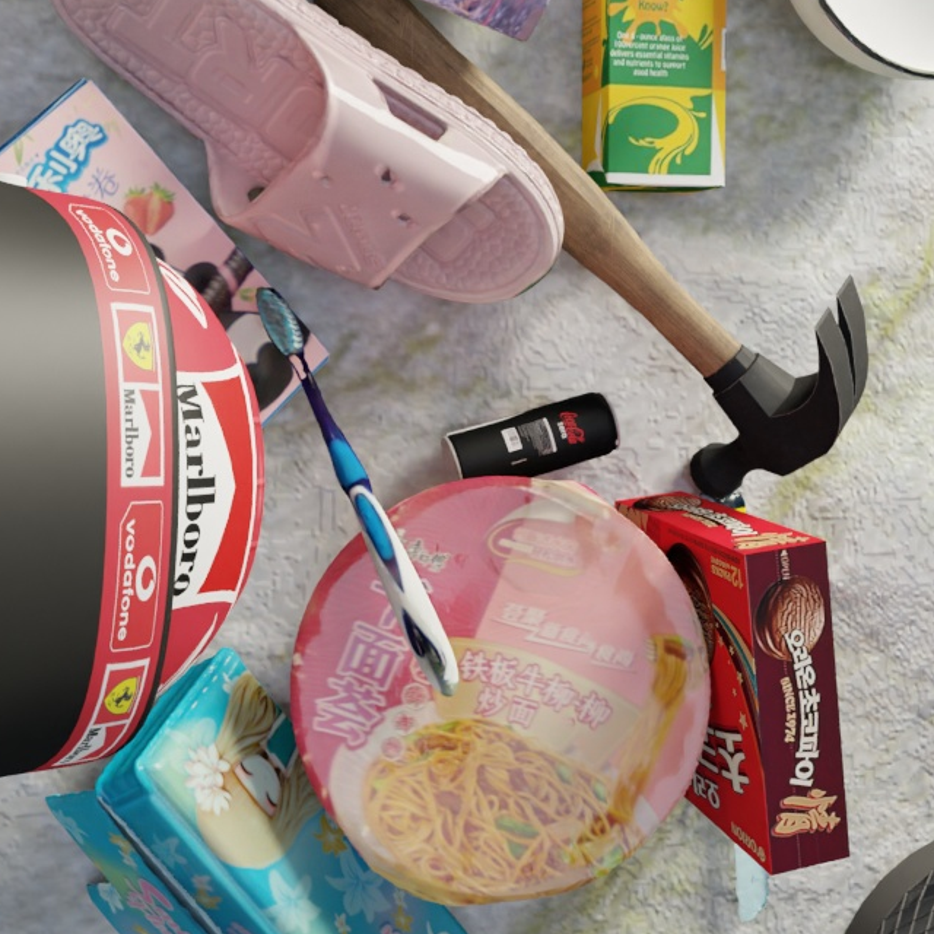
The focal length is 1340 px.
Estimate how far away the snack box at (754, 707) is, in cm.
60.7
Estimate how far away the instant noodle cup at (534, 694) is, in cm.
60.1
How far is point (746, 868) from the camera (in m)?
0.68
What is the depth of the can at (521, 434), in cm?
63.6
